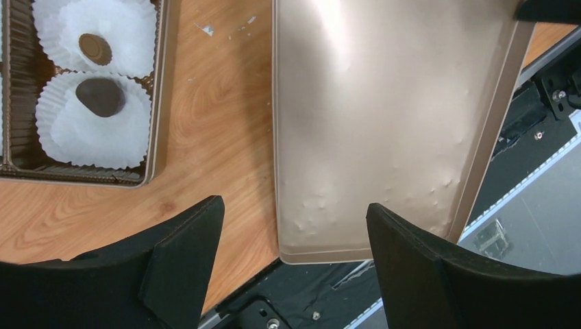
Q1. Distance the end effector must still advance to draw even with the chocolate near 99,92, in inches? Roughly is fine. Just the number.
A1. 5

Q2. Distance the end effector must still advance to draw even with the brown box near 29,70, in inches? Roughly is fine. Just the number.
A2. 4

Q3. State the lateral offset of the brown box near 29,70 with respect to the gripper tips. Answer in inches. Roughly is fine. Just the number. Use signs: + is left.
A3. +8

Q4. To get my fingers lined up with the chocolate near 99,92, which way and how far do I move sideways, in inches? Roughly is fine. Just the number. Use signs: + is left.
A4. +6

